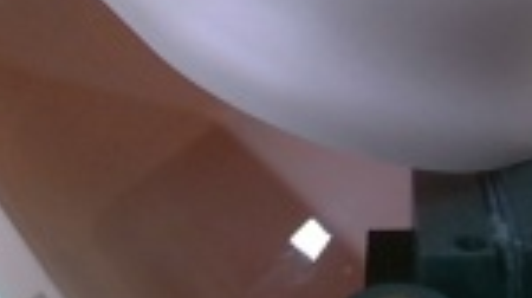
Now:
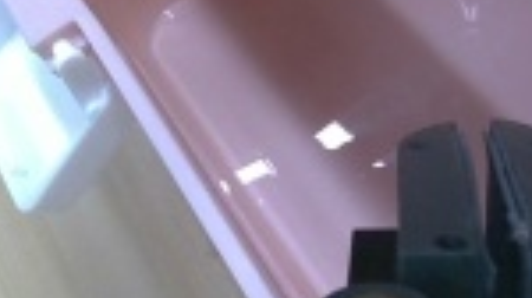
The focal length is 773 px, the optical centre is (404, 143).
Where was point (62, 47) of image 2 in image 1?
out of view
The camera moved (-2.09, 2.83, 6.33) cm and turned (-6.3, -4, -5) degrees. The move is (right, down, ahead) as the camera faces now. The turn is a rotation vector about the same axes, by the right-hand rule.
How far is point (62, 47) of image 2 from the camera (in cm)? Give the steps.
Same point in image 1: out of view, so can't triangulate
Depth ~ 14.2 cm
